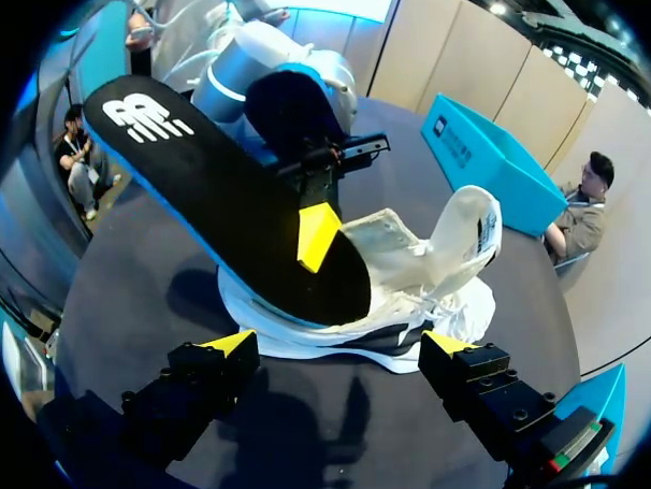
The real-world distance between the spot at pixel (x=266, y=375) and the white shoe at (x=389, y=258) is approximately 15.3 centimetres.
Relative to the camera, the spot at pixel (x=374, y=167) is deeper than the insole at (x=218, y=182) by 31.0 centimetres.
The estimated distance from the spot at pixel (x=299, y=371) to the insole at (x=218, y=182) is 17.5 centimetres.
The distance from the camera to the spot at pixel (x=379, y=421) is 16.4 centimetres.
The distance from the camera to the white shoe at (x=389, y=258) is 17.7 centimetres.
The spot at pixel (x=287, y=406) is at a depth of 16.5 centimetres.
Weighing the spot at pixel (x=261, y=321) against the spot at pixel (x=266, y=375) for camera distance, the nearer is the spot at pixel (x=261, y=321).
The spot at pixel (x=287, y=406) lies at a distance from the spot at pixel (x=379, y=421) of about 9.0 centimetres.
